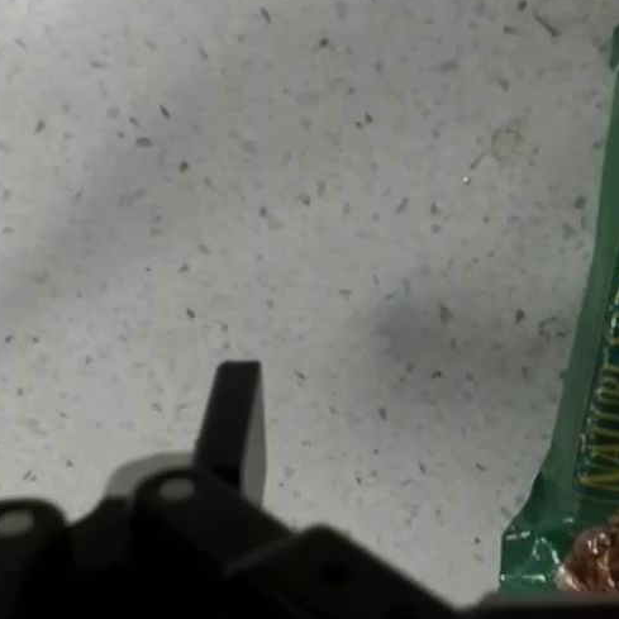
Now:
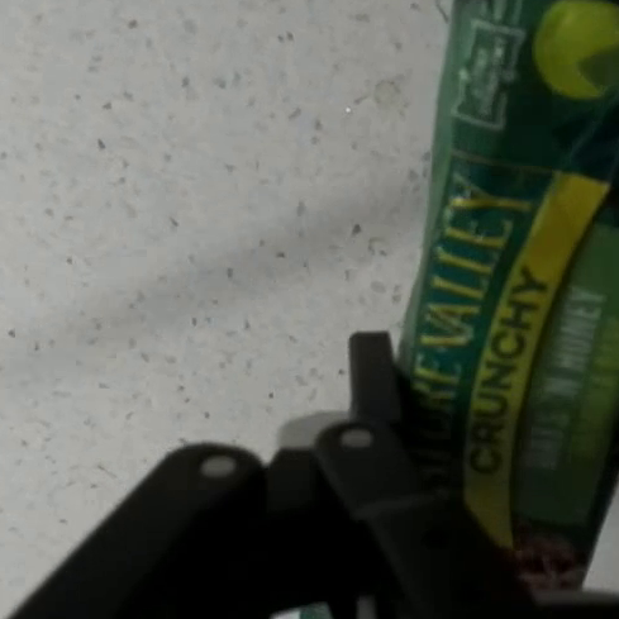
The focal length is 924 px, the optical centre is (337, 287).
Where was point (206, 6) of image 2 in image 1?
[259, 117]
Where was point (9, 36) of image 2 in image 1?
[52, 226]
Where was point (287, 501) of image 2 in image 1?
on the gripper
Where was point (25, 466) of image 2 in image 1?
out of view
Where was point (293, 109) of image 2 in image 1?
[397, 200]
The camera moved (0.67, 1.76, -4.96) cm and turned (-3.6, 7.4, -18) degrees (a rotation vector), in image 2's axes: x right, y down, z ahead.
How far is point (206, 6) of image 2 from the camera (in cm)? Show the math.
Same point in image 1: (259, 117)
Lens distortion: small
Without the rotation = (259, 117) rotated by (3.6, -7.4, 18) degrees = (205, 19)
Disparity in y = 19 − 6 = 13 px
Pixels from centre = 19 − 287 = -268 px
Depth = (focal length × move down − pixels from centre × move ahead) ÷ disparity = (924 × 1.76 − (-268) × (-4.96)) ÷ 13 = (1626.24 − 1329.28) ÷ 13 = 296.96 ÷ 13 = 22.8 cm
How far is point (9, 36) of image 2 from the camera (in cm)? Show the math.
Same point in image 1: (52, 226)
Lens distortion: small
Without the rotation = (52, 226) rotated by (3.6, -7.4, 18) degrees = (-41, 54)
Disparity in x = -41 − 9 = -50 px
Pixels from centre = -41 − 337 = -378 px
Depth = (focal length × move right − pixels from centre × move ahead) ÷ disparity = (924 × 0.67 − (-378) × (-4.96)) ÷ (-50) = (619.08 − 1874.88) ÷ (-50) = -1255.8 ÷ (-50) = 25.1 cm
